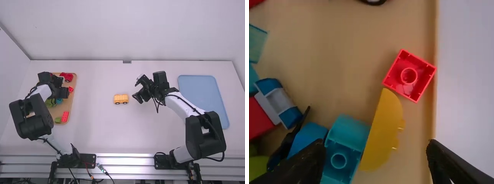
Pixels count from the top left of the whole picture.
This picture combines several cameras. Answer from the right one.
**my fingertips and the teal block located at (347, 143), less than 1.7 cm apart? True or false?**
False.

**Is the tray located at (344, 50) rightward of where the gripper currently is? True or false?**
False.

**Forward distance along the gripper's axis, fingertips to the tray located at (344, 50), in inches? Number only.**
2.9

